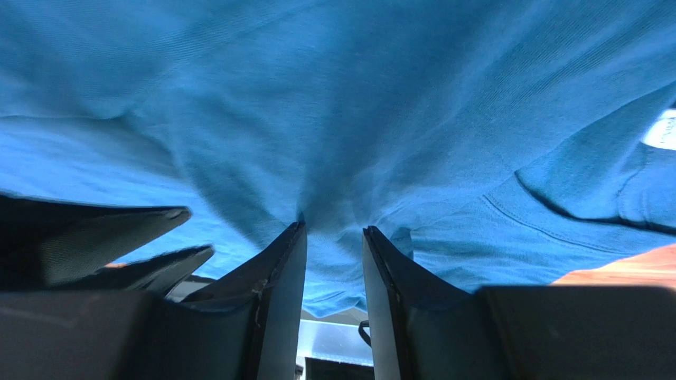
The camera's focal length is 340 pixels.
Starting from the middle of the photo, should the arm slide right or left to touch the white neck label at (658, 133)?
Right
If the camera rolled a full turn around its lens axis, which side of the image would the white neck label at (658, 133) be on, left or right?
Right
